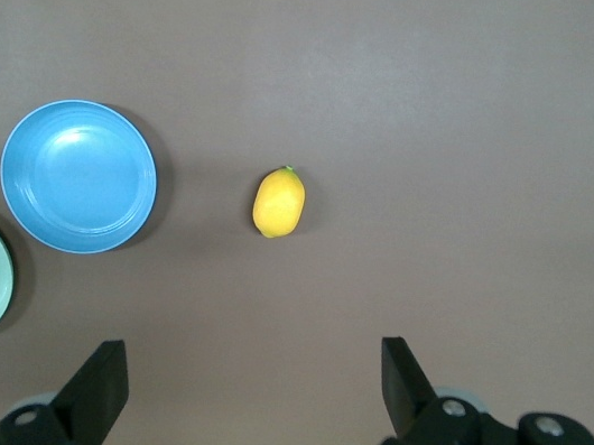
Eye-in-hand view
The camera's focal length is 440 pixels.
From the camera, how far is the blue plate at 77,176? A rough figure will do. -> The depth is 57 cm.
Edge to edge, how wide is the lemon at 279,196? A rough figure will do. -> Something like 6 cm.
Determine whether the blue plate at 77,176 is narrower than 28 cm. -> Yes.
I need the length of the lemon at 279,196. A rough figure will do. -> around 9 cm
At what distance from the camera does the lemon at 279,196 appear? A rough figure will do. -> I'd estimate 53 cm.
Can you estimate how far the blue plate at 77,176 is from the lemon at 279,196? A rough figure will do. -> Just about 27 cm.
